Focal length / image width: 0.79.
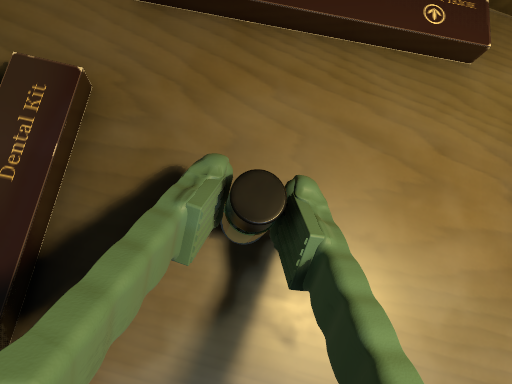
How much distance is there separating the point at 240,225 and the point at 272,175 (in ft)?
0.08

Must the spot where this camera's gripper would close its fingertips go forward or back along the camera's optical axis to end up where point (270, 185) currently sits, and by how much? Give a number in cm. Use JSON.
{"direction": "back", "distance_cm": 2.6}

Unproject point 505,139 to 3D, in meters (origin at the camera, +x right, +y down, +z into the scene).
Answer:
(0.143, -0.030, 0.234)

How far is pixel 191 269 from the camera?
0.19 meters

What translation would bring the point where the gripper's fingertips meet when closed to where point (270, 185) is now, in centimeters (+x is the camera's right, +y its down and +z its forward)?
(0.7, -0.5, -2.6)

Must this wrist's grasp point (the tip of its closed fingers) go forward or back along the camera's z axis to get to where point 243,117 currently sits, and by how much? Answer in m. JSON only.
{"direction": "forward", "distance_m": 0.037}

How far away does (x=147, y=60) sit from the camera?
214 mm

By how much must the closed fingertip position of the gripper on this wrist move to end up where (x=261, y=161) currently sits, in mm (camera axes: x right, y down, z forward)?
(4, -19, 32)

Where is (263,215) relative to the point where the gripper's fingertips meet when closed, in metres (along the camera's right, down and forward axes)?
(0.004, 0.005, -0.029)

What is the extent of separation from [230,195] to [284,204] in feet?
0.07

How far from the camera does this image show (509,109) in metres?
0.24

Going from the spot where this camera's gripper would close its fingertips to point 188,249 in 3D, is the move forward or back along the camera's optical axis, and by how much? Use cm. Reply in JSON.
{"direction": "back", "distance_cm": 3.4}

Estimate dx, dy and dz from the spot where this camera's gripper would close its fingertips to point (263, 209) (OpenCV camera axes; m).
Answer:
(0.004, 0.003, -0.029)

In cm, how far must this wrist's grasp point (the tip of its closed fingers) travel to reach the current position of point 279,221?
1.6

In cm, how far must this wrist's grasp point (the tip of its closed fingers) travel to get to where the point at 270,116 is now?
5.9

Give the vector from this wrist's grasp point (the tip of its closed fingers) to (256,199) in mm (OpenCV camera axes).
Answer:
(2, 0, -28)

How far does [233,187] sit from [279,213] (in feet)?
0.06

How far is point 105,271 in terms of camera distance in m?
0.10

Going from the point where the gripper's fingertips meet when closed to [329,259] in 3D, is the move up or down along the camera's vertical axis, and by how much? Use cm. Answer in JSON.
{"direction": "down", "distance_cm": 1.9}

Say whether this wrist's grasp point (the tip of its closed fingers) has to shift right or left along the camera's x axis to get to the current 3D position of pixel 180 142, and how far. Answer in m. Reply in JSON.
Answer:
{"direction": "left", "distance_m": 0.036}
